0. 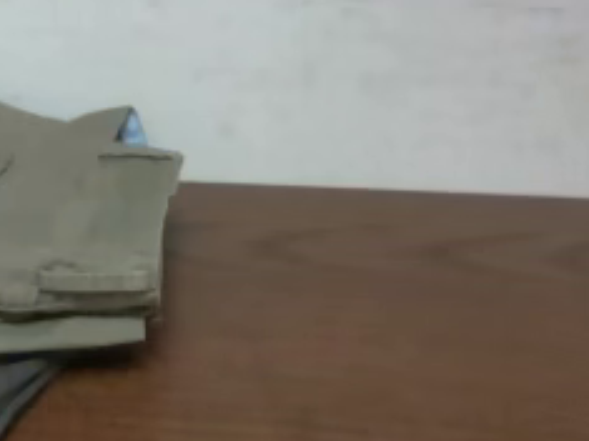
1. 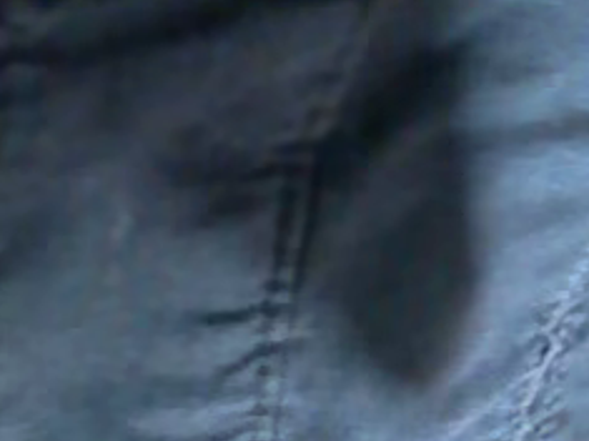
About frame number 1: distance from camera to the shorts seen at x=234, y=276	9 centimeters
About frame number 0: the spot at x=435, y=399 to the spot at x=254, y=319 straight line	11 centimeters
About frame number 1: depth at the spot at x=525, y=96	11 centimeters
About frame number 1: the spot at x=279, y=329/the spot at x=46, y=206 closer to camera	the spot at x=46, y=206
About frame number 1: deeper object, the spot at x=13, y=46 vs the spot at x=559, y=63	the spot at x=559, y=63
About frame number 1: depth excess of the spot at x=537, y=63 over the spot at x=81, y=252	3 centimeters
